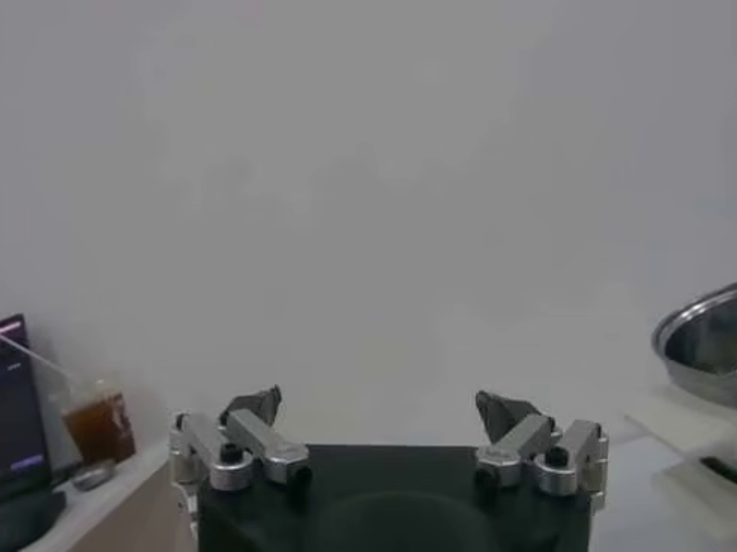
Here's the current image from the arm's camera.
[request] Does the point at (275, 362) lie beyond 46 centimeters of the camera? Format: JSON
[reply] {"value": true}
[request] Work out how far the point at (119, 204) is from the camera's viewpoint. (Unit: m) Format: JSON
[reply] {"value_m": 0.734}
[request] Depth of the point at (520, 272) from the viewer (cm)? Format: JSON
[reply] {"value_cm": 67.3}
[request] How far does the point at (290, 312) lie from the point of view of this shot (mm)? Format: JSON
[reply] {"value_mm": 715}
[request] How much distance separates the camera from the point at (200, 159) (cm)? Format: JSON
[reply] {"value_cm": 71.3}
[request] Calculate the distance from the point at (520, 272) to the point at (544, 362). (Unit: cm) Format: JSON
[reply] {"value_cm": 12.8}
